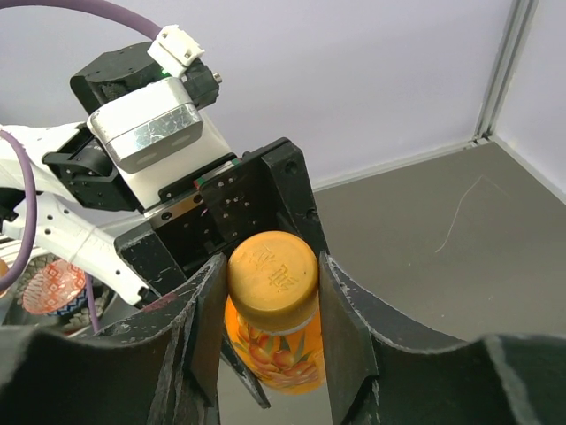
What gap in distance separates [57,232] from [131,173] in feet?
1.161

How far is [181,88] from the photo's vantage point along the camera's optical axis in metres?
0.148

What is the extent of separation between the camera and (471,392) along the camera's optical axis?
0.106 ft

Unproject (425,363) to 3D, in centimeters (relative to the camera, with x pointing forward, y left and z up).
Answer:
(3.7, -1.5, -1.6)

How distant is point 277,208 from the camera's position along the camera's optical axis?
21.9cm

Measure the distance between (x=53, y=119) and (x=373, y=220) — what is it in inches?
24.98

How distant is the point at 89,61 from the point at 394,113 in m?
0.612

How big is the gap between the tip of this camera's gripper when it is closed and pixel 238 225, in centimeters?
6.8

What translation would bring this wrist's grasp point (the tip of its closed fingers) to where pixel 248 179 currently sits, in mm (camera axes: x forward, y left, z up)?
(49, 16, 41)

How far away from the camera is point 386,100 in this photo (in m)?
0.751

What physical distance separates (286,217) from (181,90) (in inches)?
3.69

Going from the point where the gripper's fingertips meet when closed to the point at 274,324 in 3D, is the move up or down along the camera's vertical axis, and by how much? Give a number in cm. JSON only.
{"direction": "down", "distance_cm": 2.3}

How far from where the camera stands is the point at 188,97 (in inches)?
5.88

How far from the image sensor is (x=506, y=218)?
2.159ft

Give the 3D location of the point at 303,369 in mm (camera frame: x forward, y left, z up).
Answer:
(171, -10, -76)

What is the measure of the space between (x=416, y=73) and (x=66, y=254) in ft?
2.341

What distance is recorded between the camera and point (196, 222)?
0.204m

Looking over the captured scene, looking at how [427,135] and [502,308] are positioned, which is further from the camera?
[427,135]

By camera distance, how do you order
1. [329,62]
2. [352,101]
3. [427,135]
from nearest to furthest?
[329,62]
[352,101]
[427,135]

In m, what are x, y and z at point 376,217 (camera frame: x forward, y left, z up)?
(0.708, -0.191, -0.004)

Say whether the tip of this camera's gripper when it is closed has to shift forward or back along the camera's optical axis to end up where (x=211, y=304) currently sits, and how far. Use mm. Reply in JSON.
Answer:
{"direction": "back", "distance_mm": 58}

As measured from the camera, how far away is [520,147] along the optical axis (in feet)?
2.530

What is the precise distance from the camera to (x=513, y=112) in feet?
2.519

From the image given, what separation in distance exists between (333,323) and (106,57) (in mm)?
229

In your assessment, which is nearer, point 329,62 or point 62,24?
point 62,24

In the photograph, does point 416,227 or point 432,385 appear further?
point 416,227

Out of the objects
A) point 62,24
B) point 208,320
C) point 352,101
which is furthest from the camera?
point 352,101
